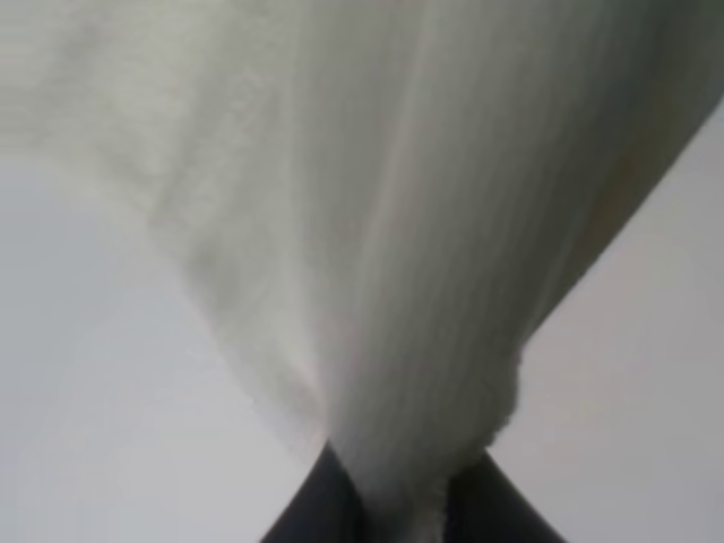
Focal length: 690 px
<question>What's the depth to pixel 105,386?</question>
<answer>Seen from the camera, pixel 105,386 lies at a depth of 27.3 centimetres.</answer>
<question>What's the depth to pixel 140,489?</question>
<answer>Seen from the camera, pixel 140,489 lies at a depth of 29.3 centimetres.</answer>
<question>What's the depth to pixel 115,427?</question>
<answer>Seen from the camera, pixel 115,427 lies at a depth of 28.1 centimetres.</answer>
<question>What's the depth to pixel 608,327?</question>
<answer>Seen from the camera, pixel 608,327 lies at a depth of 23.0 centimetres.</answer>
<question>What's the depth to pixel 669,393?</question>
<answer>Seen from the camera, pixel 669,393 lies at a depth of 23.5 centimetres.</answer>
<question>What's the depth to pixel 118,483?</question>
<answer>Seen from the camera, pixel 118,483 lies at a depth of 29.4 centimetres.</answer>
